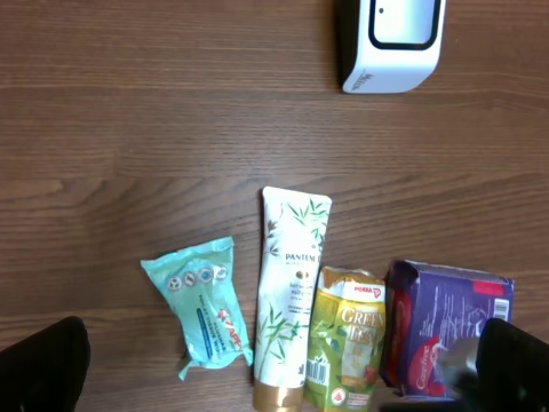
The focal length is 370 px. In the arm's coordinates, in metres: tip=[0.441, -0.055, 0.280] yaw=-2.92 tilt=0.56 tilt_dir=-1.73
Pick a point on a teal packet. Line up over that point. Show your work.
Teal packet: pixel (190, 274)
Going straight down, the gripper lands at: (212, 258)
Gap right in the image ≈ -0.021 m
Gap up in the image ≈ -0.014 m
Image right, in the arm's axes = (cos(yaw), sin(yaw)) = (cos(-2.92), sin(-2.92)) = (-0.976, -0.220)
Image up, in the arm's axes = (-sin(yaw), cos(yaw)) = (0.220, -0.976)
Move = gap right × image right + gap up × image up = -0.021 × (-0.976, -0.220) + (-0.014) × (0.220, -0.976) = (0.017, 0.018) m
Goal = tip + move = (0.441, -0.055) + (0.017, 0.018) = (0.458, -0.037) m
Length of the move = √(0.017² + 0.018²) = 0.025 m
Lined up to begin with (within 0.02 m)? 0.025 ≥ 0.02, so no
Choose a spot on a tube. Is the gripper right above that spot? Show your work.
Tube: pixel (294, 210)
Going straight down, the gripper lands at: (212, 258)
Gap right in the image ≈ 0.079 m
Gap up in the image ≈ 0.048 m
Image right, in the arm's axes = (cos(yaw), sin(yaw)) = (cos(-2.92), sin(-2.92)) = (-0.976, -0.220)
Image up, in the arm's axes = (-sin(yaw), cos(yaw)) = (0.220, -0.976)
Move = gap right × image right + gap up × image up = 0.079 × (-0.976, -0.220) + 0.048 × (0.220, -0.976) = (-0.067, -0.064) m
Goal = tip + move = (0.441, -0.055) + (-0.067, -0.064) = (0.374, -0.119) m
Length of the move = √((-0.067)² + (-0.064)²) = 0.093 m
Lined up (within 0.02 m)? 0.093 ≥ 0.02, so no
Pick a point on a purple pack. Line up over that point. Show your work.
Purple pack: pixel (444, 299)
Going straight down, the gripper lands at: (212, 258)
Gap right in the image ≈ 0.224 m
Gap up in the image ≈ -0.039 m
Image right, in the arm's axes = (cos(yaw), sin(yaw)) = (cos(-2.92), sin(-2.92)) = (-0.976, -0.220)
Image up, in the arm's axes = (-sin(yaw), cos(yaw)) = (0.220, -0.976)
Move = gap right × image right + gap up × image up = 0.224 × (-0.976, -0.220) + (-0.039) × (0.220, -0.976) = (-0.227, -0.011) m
Goal = tip + move = (0.441, -0.055) + (-0.227, -0.011) = (0.214, -0.066) m
Length of the move = √((-0.227)² + (-0.011)²) = 0.227 m
Lined up to begin with (within 0.02 m)? 0.227 ≥ 0.02, so no
